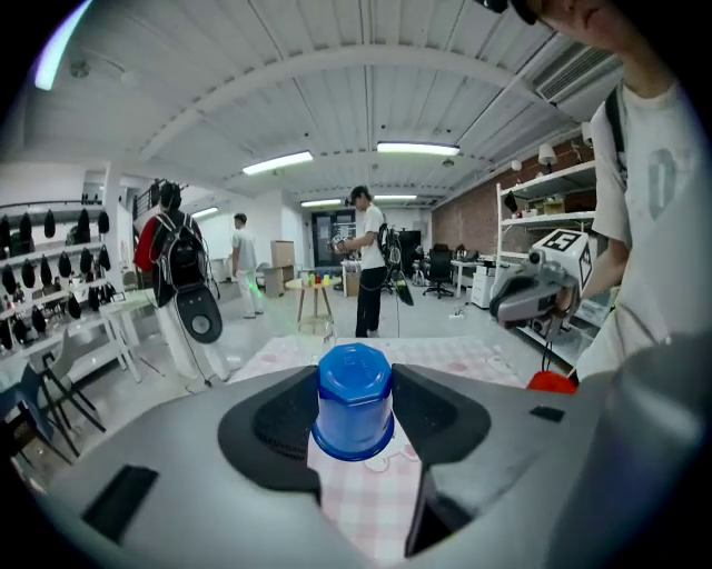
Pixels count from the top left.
the spot at <286, 252> camera distance - 13.0ft
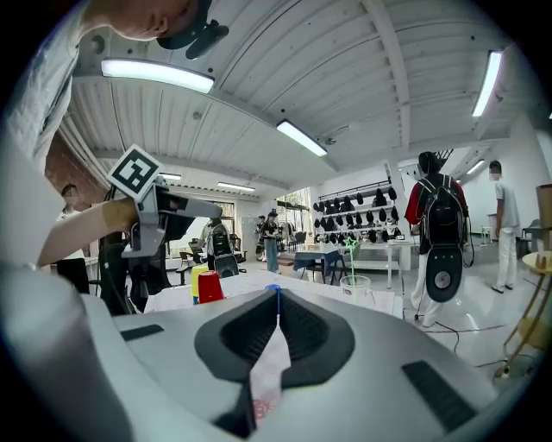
the spot at <369, 212> camera distance - 7.9ft
